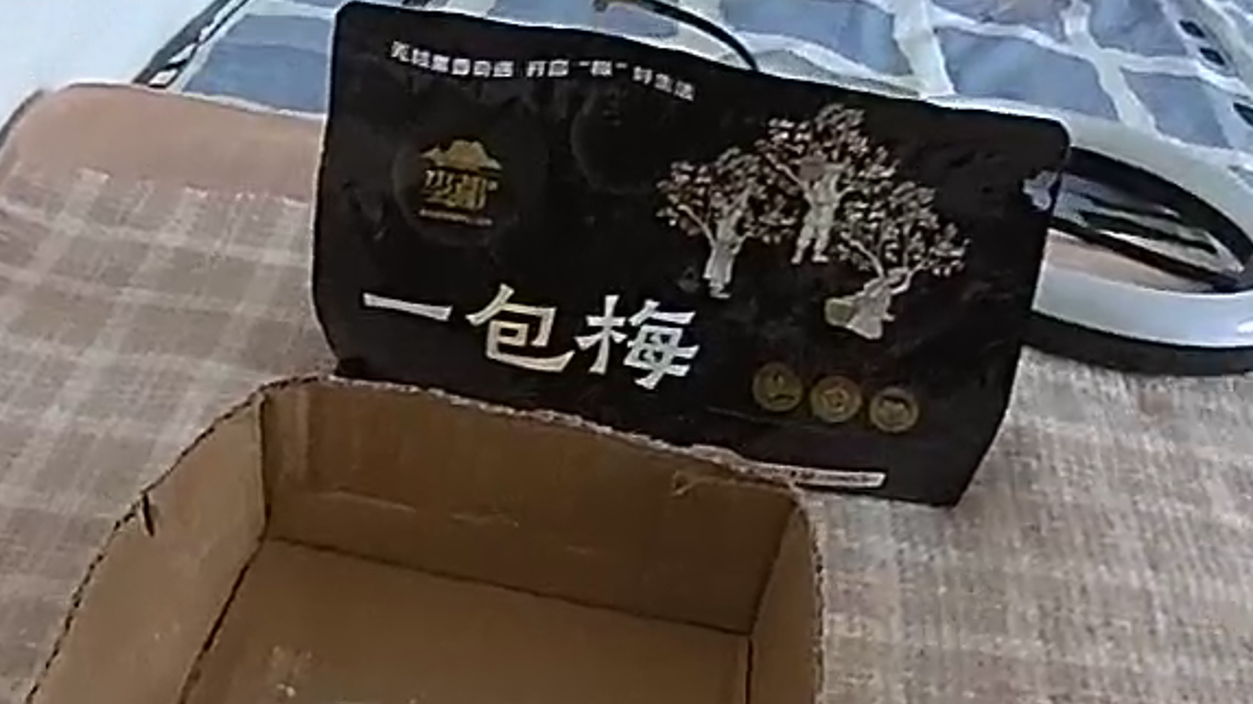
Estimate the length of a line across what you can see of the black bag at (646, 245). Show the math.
Actual size: about 23.4 cm
Edges: (317, 180), (1025, 321)
Apparent size = sqrt((1025 - 317)^2 + (321 - 180)^2) = 722 px
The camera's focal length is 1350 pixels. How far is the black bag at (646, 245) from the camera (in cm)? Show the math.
Depth = focal length * actual size / apparent size = 1350 * 23.4 / 722 = 43.8 cm
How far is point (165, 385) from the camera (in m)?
0.47
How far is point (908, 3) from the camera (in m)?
0.92
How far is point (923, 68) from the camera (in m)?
0.83
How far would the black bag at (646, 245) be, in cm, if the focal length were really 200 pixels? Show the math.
Depth = focal length * actual size / apparent size = 200 * 23.4 / 722 = 6.5 cm
